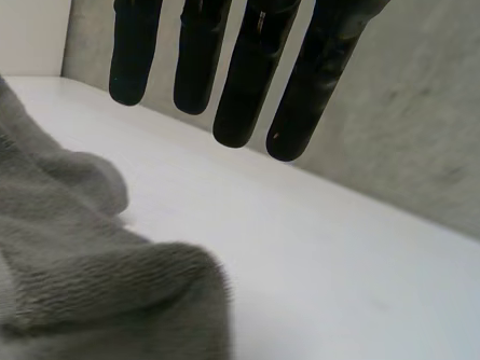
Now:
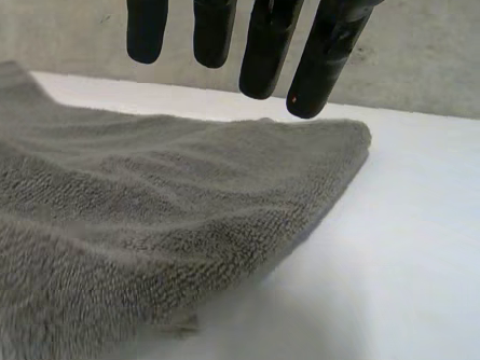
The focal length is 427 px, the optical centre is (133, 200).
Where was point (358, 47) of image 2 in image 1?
[452, 169]
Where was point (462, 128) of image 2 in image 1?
out of view
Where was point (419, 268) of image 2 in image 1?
out of view
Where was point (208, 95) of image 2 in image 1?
[289, 171]
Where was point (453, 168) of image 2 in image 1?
out of view
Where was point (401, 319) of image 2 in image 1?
out of view
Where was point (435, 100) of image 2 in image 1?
out of view
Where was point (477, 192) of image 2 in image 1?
out of view
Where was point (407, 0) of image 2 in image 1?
out of view
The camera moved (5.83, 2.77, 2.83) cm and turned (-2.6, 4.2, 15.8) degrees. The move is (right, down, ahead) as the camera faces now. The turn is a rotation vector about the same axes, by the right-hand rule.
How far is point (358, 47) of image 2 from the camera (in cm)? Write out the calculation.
Match in image 1: (452, 169)
Lens distortion: too large to triangulate
Depth ≈ 58.4 cm
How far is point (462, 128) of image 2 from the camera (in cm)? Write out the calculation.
Match in image 1: out of view, so can't triangulate
Depth ≈ 51.8 cm
